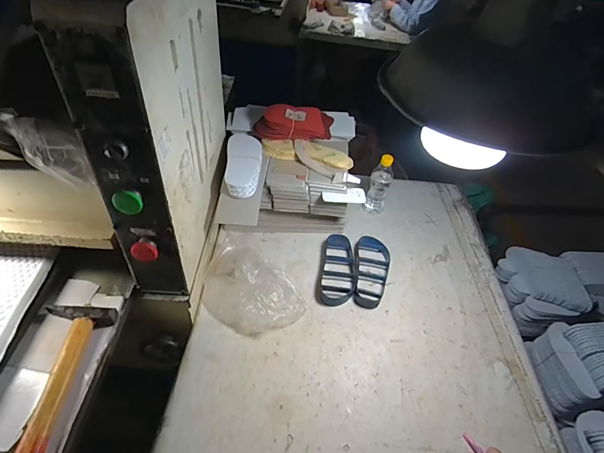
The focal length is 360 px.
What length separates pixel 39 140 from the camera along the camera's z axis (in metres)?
0.482

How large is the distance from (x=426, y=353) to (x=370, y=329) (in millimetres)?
125

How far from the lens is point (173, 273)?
2.085 feet

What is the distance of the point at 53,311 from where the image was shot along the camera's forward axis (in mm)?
611

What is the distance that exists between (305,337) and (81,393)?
0.406m

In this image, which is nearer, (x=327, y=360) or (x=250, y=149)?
(x=327, y=360)

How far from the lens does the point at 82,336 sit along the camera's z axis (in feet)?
1.913

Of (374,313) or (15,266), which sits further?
(374,313)

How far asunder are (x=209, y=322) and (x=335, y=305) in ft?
0.925

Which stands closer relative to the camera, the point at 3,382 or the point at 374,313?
the point at 3,382

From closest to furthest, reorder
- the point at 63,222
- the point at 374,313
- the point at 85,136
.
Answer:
the point at 85,136 < the point at 63,222 < the point at 374,313

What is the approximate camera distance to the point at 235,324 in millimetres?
767

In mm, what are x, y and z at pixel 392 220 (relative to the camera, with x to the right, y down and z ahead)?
(268, -19, 1066)

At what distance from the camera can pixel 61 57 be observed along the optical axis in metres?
0.395

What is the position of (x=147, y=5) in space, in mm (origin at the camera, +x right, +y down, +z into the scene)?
(-180, -257, 419)

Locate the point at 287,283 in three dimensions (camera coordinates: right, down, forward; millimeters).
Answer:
(-33, 131, 833)

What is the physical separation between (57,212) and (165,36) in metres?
0.347

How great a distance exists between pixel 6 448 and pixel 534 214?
4.803 feet

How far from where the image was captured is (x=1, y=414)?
518mm

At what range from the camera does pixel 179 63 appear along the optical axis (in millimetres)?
549

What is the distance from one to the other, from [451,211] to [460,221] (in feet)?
0.150

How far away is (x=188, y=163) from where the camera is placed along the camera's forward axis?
2.077ft

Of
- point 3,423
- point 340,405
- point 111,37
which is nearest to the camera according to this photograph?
point 111,37
